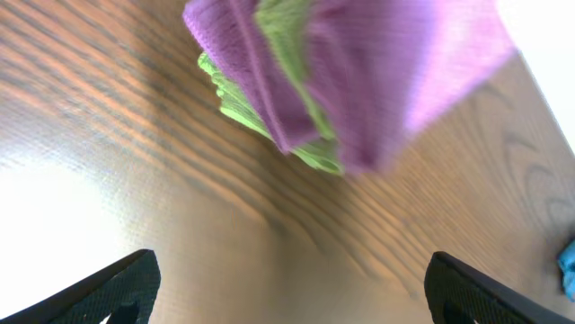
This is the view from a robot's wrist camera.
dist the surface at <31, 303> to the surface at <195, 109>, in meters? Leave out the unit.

0.153

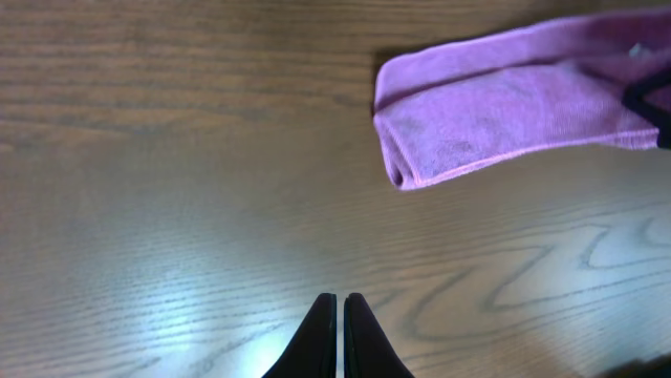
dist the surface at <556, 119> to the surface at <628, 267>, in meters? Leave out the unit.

0.264

